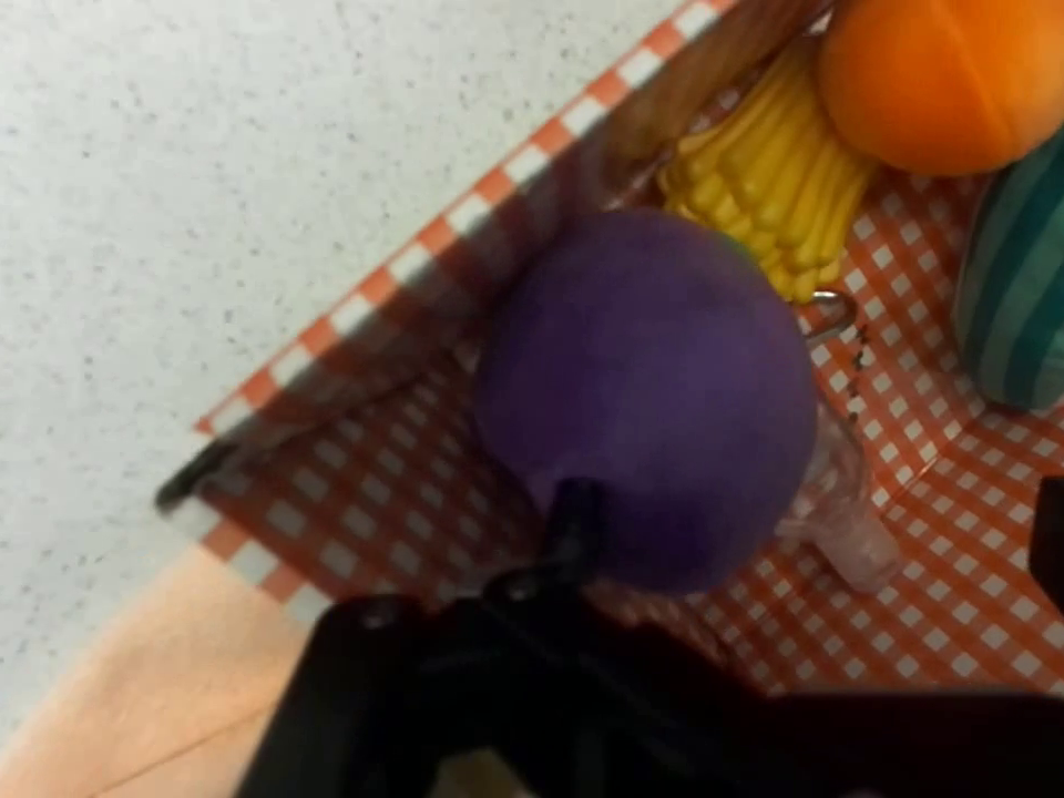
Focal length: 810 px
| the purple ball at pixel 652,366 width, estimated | 64 millimetres. |
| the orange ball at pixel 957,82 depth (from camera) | 166 millimetres. |
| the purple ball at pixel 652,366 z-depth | 149 millimetres. |
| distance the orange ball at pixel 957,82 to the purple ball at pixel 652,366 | 87 millimetres. |
